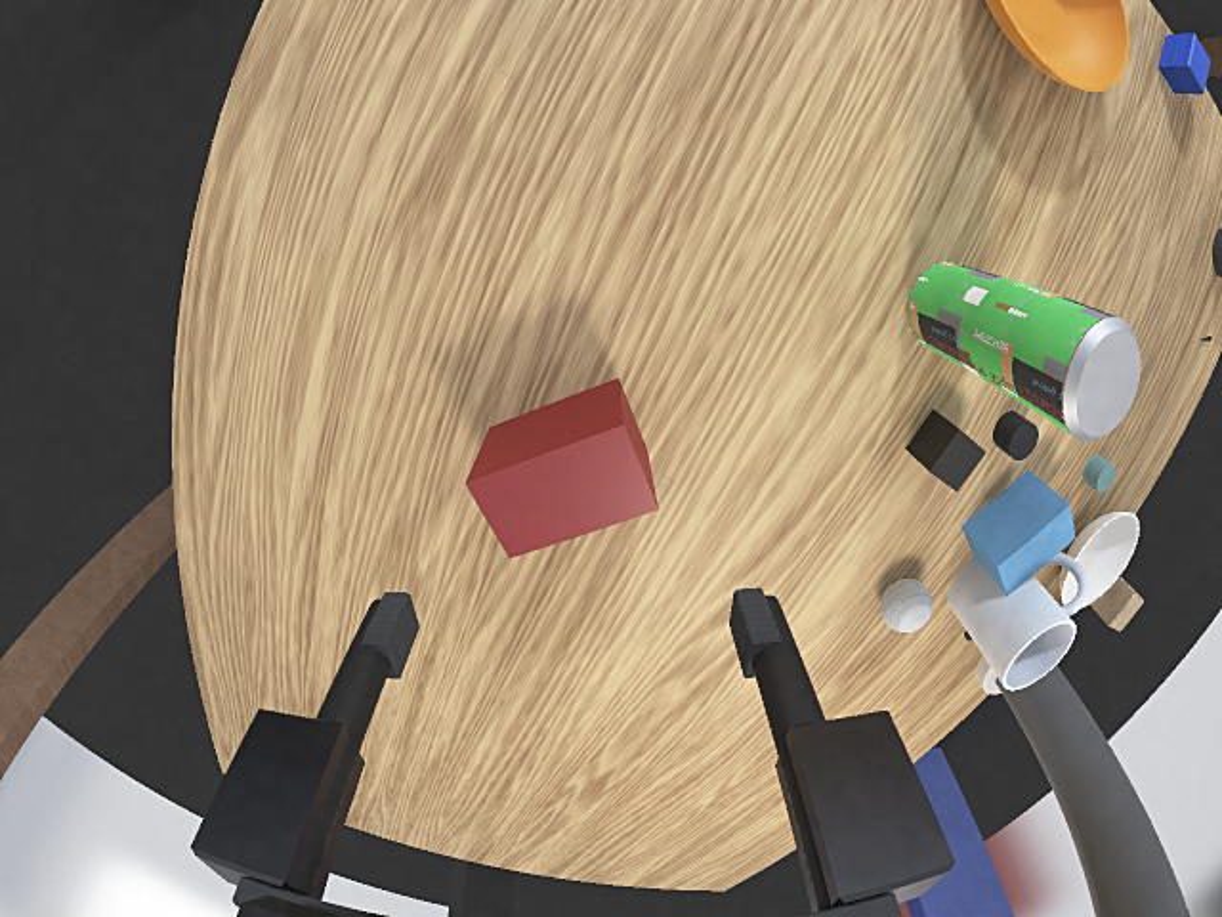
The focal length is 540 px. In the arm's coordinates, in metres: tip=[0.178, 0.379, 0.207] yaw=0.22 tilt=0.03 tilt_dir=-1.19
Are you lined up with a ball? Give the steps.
Ball: pixel (905, 606)
Spot straight below the gripper: (584, 387)
Gap right in the image ≈ 0.217 m
Gap up in the image ≈ -0.147 m
Image right, in the arm's axes = (cos(yaw), sin(yaw)) = (cos(0.22), sin(0.22)) = (0.976, 0.218)
Image up, in the arm's axes = (-sin(yaw), cos(yaw)) = (-0.218, 0.976)
Move = gap right · image right + gap up · image up = 0.217 · (0.976, 0.218) + (-0.147) · (-0.218, 0.976) = (0.244, -0.096) m
Goal = tip + move = (0.178, 0.379) + (0.244, -0.096) = (0.422, 0.283) m
Length of the move = √(0.244² + (-0.096)²) = 0.262 m
Lined up (within 0.02 m)? 0.262 ≥ 0.02, so no
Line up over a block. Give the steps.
Block: pixel (564, 470)
Spot straight below the gripper: (584, 387)
Gap right in the image ≈ -0.008 m
Gap up in the image ≈ -0.016 m
Image right, in the arm's axes = (cos(yaw), sin(yaw)) = (cos(0.22), sin(0.22)) = (0.976, 0.218)
Image up, in the arm's axes = (-sin(yaw), cos(yaw)) = (-0.218, 0.976)
Move = gap right · image right + gap up · image up = -0.008 · (0.976, 0.218) + (-0.016) · (-0.218, 0.976) = (-0.004, -0.017) m
Goal = tip + move = (0.178, 0.379) + (-0.004, -0.017) = (0.174, 0.362) m
Length of the move = √((-0.004)² + (-0.017)²) = 0.017 m
Lined up already (within 0.02 m)? 0.017 < 0.02, so yes
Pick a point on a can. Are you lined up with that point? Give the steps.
Can: pixel (1030, 344)
Spot straight below the gripper: (584, 387)
Gap right in the image ≈ 0.181 m
Gap up in the image ≈ 0.058 m
Image right, in the arm's axes = (cos(yaw), sin(yaw)) = (cos(0.22), sin(0.22)) = (0.976, 0.218)
Image up, in the arm's axes = (-sin(yaw), cos(yaw)) = (-0.218, 0.976)
Move = gap right · image right + gap up · image up = 0.181 · (0.976, 0.218) + 0.058 · (-0.218, 0.976) = (0.164, 0.096) m
Goal = tip + move = (0.178, 0.379) + (0.164, 0.096) = (0.342, 0.475) m
Length of the move = √(0.164² + 0.096²) = 0.190 m
Lined up (within 0.02 m)? 0.190 ≥ 0.02, so no
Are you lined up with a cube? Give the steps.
Cube: pixel (946, 449)
Spot straight below the gripper: (584, 387)
Gap right in the image ≈ 0.208 m
Gap up in the image ≈ -0.026 m
Image right, in the arm's axes = (cos(yaw), sin(yaw)) = (cos(0.22), sin(0.22)) = (0.976, 0.218)
Image up, in the arm's axes = (-sin(yaw), cos(yaw)) = (-0.218, 0.976)
Move = gap right · image right + gap up · image up = 0.208 · (0.976, 0.218) + (-0.026) · (-0.218, 0.976) = (0.209, 0.020) m
Goal = tip + move = (0.178, 0.379) + (0.209, 0.020) = (0.387, 0.399) m
Length of the move = √(0.209² + 0.020²) = 0.210 m
Lined up (within 0.02 m)? 0.210 ≥ 0.02, so no
